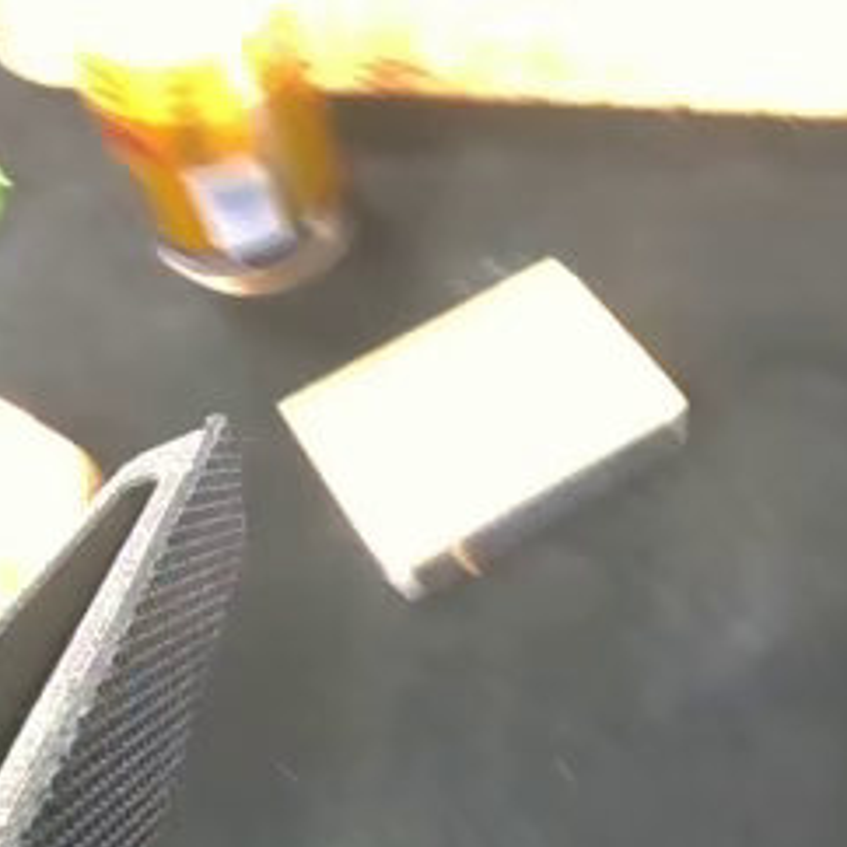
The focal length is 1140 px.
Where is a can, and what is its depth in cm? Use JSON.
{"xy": [208, 106], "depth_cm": 32.0}
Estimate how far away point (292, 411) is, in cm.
32.1
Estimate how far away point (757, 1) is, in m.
0.369
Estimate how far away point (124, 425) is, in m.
0.353
